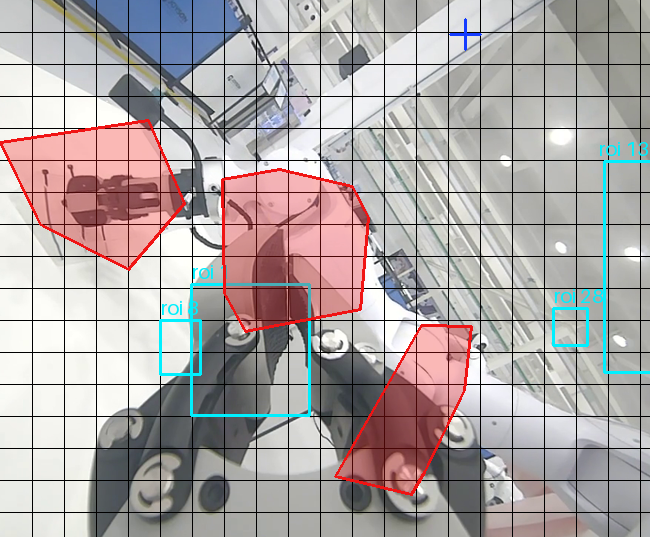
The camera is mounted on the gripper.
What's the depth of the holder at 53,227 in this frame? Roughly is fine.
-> 0.3 m
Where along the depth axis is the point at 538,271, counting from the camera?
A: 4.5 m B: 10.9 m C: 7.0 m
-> A: 4.5 m
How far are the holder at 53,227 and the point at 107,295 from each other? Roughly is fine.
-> 0.1 m
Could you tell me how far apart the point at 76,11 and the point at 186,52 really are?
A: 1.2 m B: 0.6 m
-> B: 0.6 m
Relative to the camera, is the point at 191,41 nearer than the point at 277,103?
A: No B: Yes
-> B: Yes
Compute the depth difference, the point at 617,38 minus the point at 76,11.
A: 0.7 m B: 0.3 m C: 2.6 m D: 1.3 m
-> D: 1.3 m
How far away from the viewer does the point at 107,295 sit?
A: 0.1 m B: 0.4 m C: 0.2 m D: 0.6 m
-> B: 0.4 m
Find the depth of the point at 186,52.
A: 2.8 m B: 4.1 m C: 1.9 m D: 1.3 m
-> C: 1.9 m
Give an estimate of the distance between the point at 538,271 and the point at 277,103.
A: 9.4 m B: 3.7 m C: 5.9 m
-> B: 3.7 m
